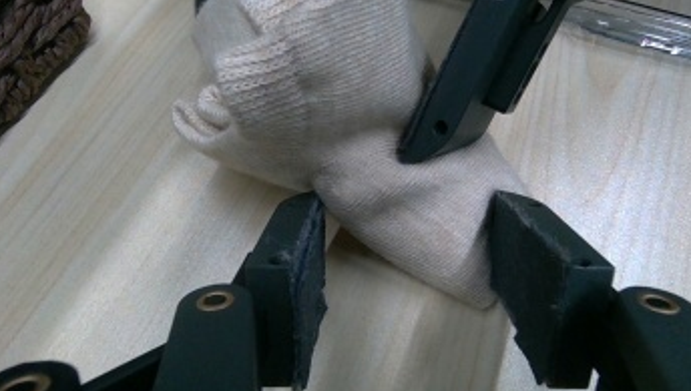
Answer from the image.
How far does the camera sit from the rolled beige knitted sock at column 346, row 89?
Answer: The rolled beige knitted sock at column 346, row 89 sits about 8.8 cm away.
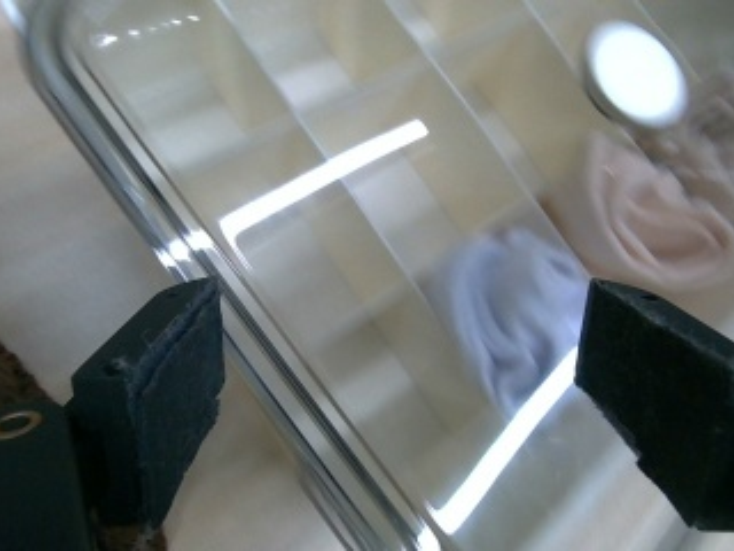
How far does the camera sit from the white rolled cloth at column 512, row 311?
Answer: The white rolled cloth at column 512, row 311 sits about 13.7 cm away.
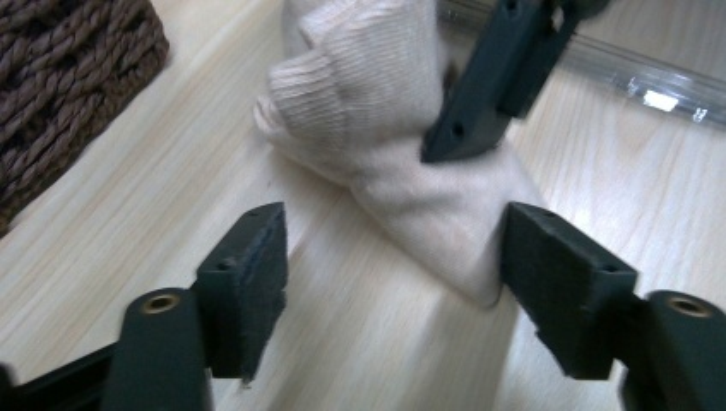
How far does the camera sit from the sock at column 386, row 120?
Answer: The sock at column 386, row 120 sits about 9.0 cm away.
